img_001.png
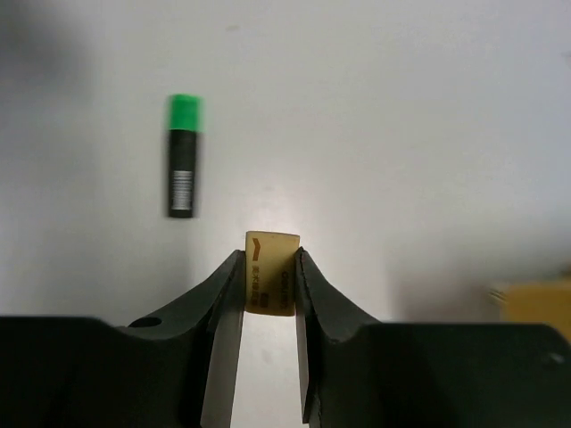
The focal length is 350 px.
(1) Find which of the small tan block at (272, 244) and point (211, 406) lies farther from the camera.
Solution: The small tan block at (272, 244).
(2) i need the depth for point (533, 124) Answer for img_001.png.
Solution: 0.410 meters.
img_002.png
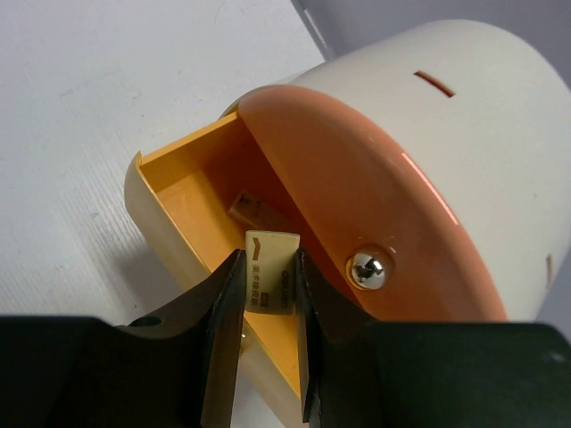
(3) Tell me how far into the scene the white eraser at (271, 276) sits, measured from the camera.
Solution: 0.138 meters.
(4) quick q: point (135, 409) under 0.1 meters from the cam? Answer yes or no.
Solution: Yes.
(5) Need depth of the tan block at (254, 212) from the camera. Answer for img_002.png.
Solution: 0.258 meters.
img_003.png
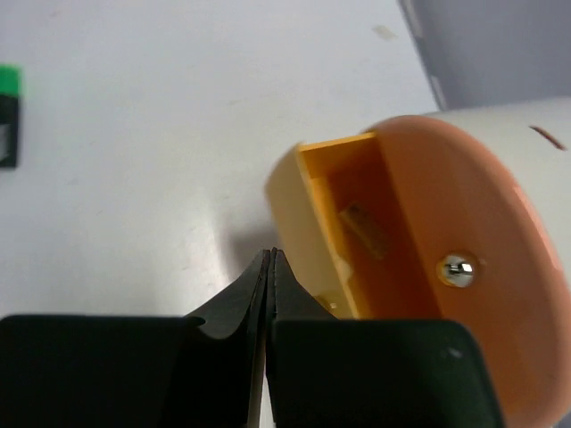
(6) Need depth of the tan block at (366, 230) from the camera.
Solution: 0.303 meters.
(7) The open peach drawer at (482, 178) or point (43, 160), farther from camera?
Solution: Point (43, 160).
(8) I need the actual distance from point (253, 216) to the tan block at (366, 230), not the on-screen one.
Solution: 0.139 meters.
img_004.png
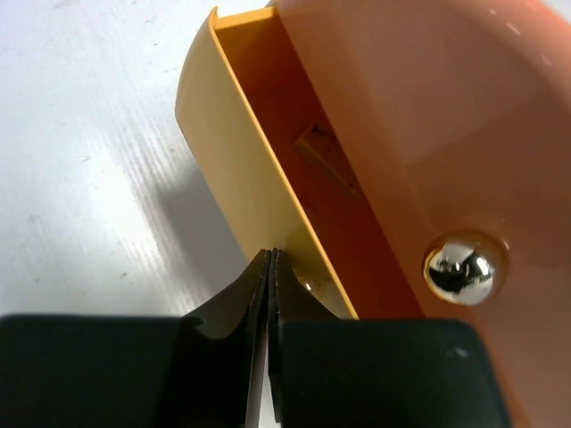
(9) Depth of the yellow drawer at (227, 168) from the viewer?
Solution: 0.153 meters.
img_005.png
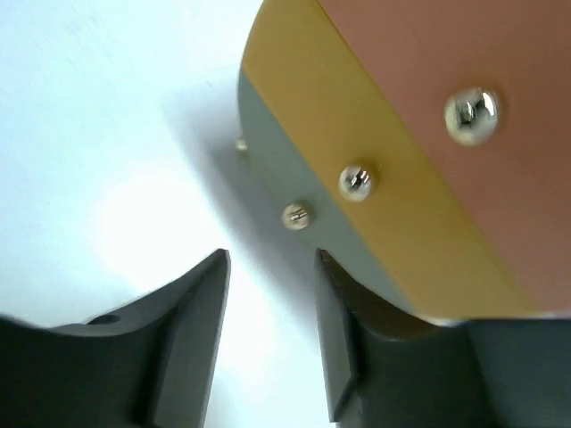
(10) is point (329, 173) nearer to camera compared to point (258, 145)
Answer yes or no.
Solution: Yes.
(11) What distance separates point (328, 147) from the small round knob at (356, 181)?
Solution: 0.028 meters.
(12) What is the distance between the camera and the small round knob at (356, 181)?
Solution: 0.197 meters.
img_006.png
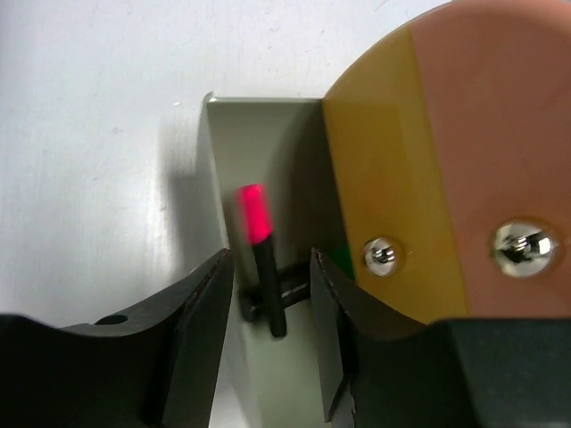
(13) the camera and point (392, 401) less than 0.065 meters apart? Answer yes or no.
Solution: Yes.
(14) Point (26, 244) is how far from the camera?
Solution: 0.237 meters.
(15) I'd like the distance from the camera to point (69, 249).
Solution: 0.246 meters.
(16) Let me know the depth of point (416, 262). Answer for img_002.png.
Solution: 0.157 meters.
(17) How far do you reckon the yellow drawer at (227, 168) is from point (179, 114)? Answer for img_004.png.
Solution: 0.046 meters.
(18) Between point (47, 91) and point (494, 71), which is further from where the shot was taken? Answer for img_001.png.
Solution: Point (494, 71).
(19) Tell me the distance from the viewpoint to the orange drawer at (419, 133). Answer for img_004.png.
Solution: 0.105 meters.
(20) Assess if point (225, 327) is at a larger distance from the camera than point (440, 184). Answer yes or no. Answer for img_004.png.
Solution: No.
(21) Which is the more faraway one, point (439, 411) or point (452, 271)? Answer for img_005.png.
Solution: Point (452, 271).
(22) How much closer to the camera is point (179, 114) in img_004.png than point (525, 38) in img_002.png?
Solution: 0.149 meters.
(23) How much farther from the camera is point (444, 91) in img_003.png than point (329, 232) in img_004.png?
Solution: 0.359 meters.
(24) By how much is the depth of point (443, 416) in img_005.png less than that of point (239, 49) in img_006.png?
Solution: 0.275 meters.
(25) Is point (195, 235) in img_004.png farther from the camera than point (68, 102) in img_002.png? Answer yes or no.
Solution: No.
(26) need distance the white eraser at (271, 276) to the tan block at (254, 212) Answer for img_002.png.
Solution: 0.124 meters.
